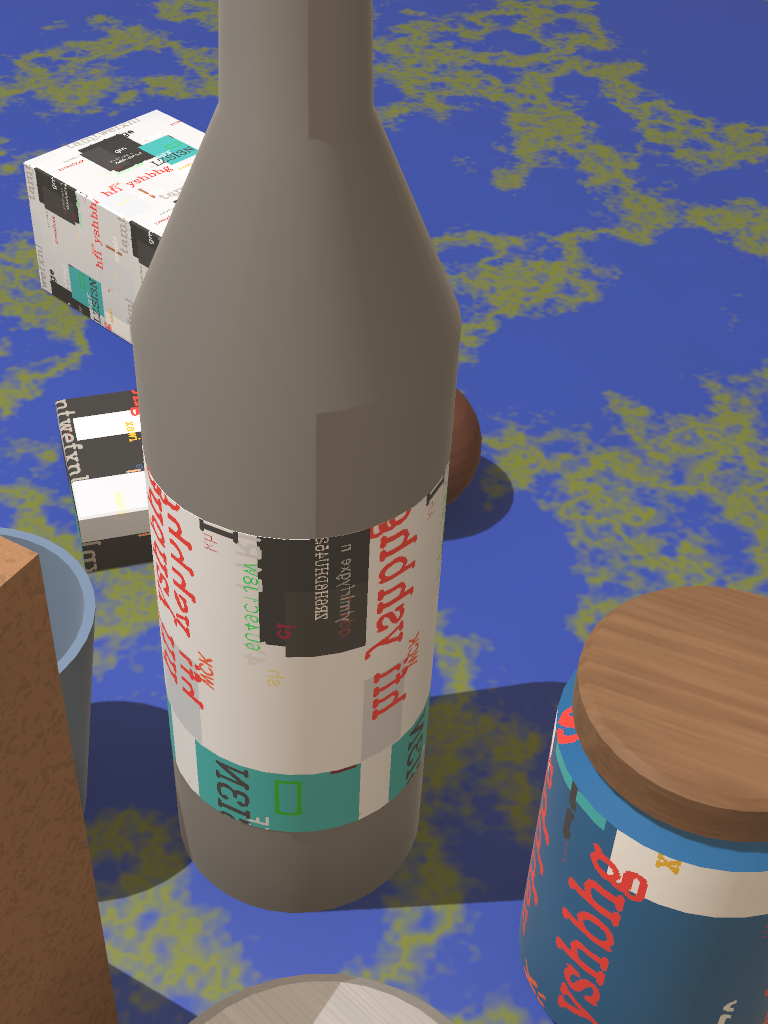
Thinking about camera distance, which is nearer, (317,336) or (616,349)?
(317,336)

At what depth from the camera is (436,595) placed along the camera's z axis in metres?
0.37

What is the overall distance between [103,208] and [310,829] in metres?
0.32

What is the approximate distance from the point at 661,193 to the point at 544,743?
15.59 inches

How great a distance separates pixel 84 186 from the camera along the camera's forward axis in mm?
610

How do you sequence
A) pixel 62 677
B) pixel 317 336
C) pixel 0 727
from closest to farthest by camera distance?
pixel 0 727 < pixel 317 336 < pixel 62 677

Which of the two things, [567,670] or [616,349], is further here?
[616,349]

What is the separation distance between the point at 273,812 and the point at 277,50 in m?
0.21

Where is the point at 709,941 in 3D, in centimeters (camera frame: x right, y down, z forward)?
(7.8, 10.2, 33.5)

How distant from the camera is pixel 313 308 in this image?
0.951 ft

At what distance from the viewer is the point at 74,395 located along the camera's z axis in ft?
1.99

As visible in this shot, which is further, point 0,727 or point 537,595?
point 537,595

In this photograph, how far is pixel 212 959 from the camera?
40.6 cm

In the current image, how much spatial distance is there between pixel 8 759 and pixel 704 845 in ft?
0.54

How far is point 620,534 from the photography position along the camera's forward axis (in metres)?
0.55

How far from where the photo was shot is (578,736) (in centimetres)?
33.5

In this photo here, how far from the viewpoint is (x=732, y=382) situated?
2.072 ft

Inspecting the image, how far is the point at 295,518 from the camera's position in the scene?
0.32 m

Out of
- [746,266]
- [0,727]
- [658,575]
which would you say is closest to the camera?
[0,727]

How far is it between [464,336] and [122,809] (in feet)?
0.97

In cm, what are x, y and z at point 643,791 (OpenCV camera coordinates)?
(5.8, 6.3, 31.6)

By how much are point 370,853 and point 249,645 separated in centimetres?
9.8

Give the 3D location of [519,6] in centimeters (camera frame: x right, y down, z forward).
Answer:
(9.2, -34.3, 95.4)
